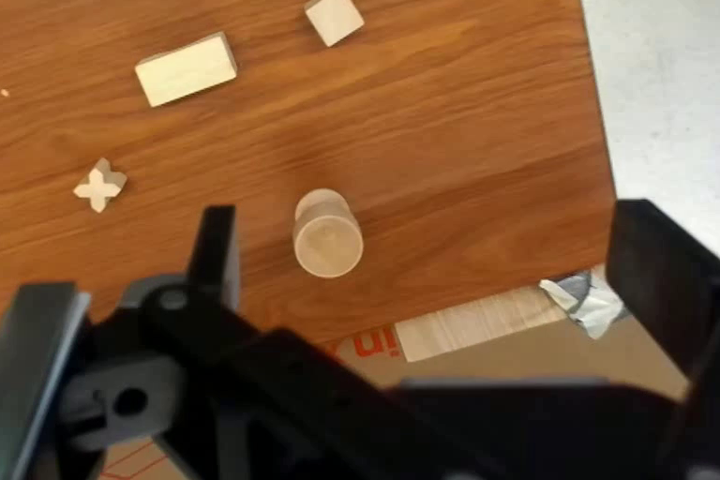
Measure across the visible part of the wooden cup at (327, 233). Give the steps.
Actual span ≈ 4.6 cm
Edge pixels: (293, 233), (361, 233)
Span in pixels = 361 - 293 = 68 px
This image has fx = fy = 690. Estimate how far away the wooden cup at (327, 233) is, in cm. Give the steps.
Depth = focal length · actual span / span in pixels = 690 · 4.6 / 68 = 46.7 cm
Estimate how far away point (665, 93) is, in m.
1.242
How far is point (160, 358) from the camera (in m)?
0.109
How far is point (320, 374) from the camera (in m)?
0.088
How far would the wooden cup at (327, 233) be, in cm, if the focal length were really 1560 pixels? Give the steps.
Depth = focal length · actual span / span in pixels = 1560 · 4.6 / 68 = 105.5 cm
